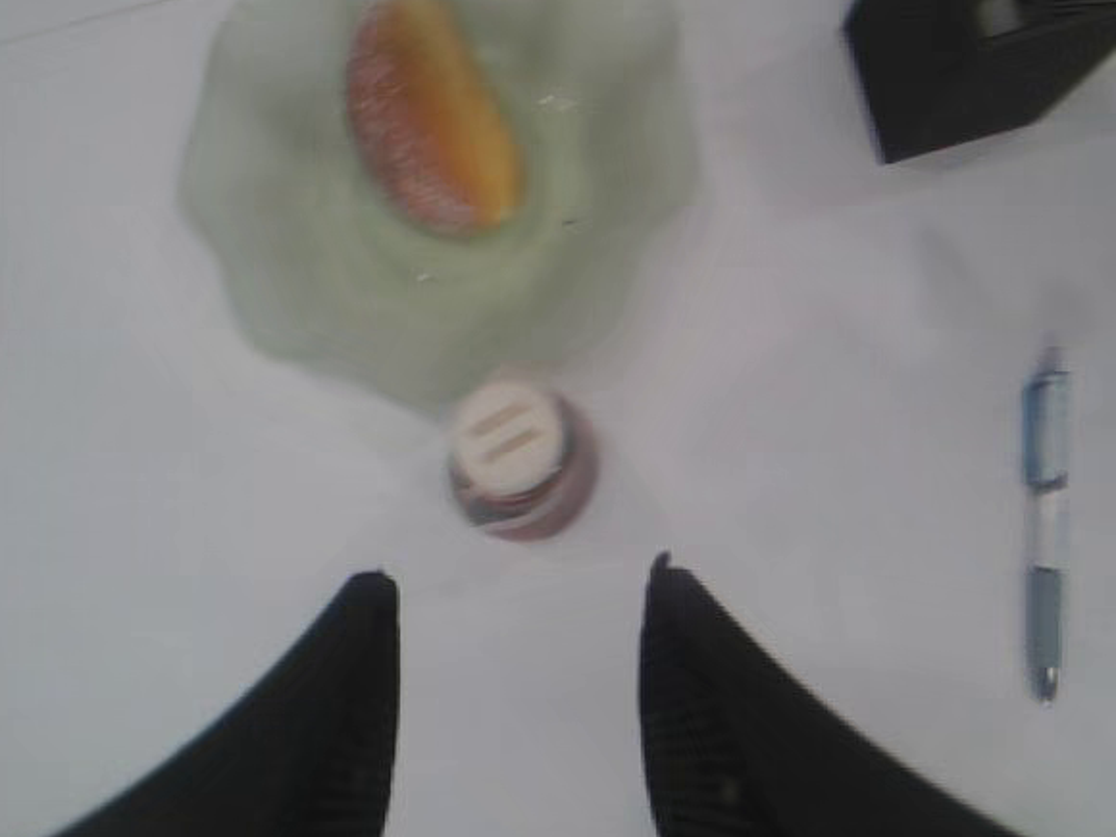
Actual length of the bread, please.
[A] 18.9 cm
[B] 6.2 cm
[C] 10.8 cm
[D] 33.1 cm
[C]
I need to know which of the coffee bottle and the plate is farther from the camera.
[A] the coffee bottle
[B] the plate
[B]
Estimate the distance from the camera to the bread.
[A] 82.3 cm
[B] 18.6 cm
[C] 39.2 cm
[C]
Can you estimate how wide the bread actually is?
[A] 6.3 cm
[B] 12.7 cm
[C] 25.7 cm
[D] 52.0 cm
[A]
